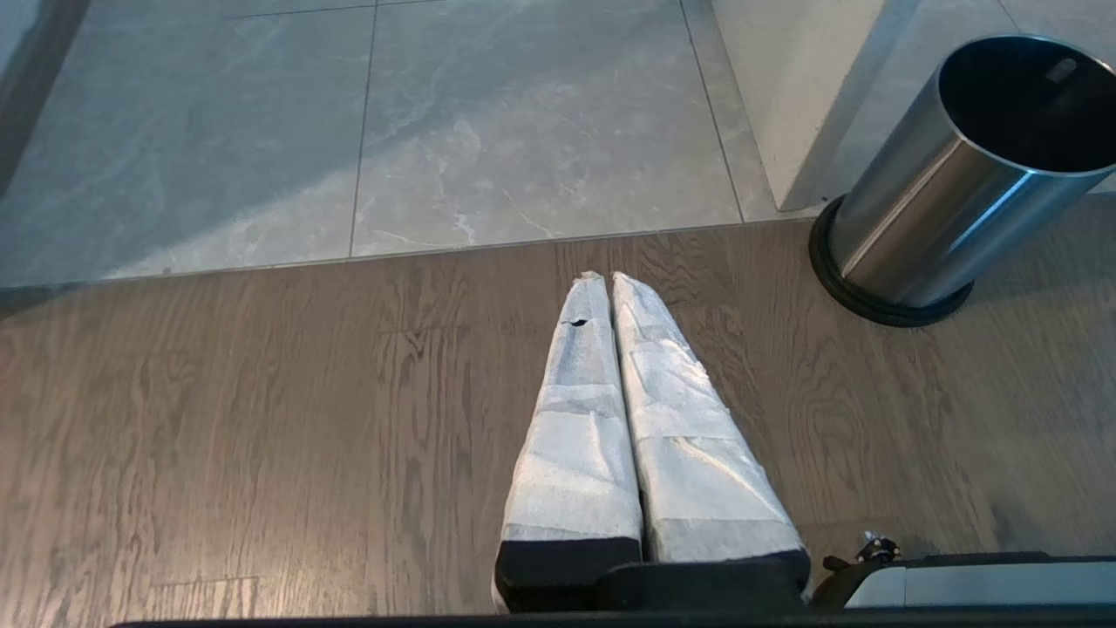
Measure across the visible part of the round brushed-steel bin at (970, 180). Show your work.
Actual span: about 19.4 cm
Opposite edges: (908, 108), (1022, 239)
Apparent span = sqrt((1022 - 908)^2 + (239 - 108)^2) = 174 px
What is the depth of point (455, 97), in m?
1.020
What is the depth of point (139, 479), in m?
0.728
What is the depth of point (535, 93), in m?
1.020
